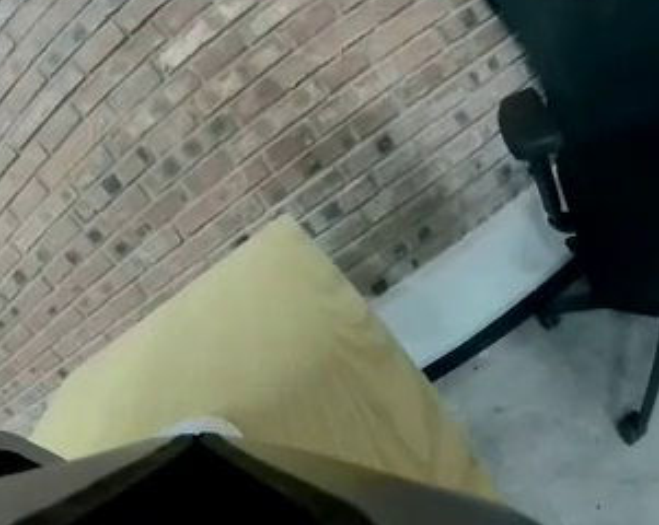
**what is distance of the spot at pixel x=3, y=388 to the camera
(Unit: metres) No need to be exact. Number only.**
0.68

**what is distance of the spot at pixel x=318, y=320 to the camera
(Unit: metres) No need to be exact. Number only.**
0.28

**what is distance of the spot at pixel x=64, y=95 to the camera
(Unit: metres) No need to be exact. Number only.**
0.49

**what is distance of the spot at pixel x=301, y=232 to the camera
(Unit: metres) No need to be exact. Number only.**
0.45

**what is distance of the spot at pixel x=489, y=232 to the camera
(Unit: metres) No need to be exact. Number only.**
0.90

**what is distance of the spot at pixel x=106, y=103 to the camera
(Unit: metres) No need to be exact. Number only.**
0.53

**Could you check if the spot at pixel x=189, y=302 is closer to the camera than 0.98 meters? Write 1 for yes and 0 for no.**
1

**What is the direct line distance between the spot at pixel x=106, y=103 and the spot at pixel x=318, y=320 in metres? No need to be exact. Number only.**
0.63

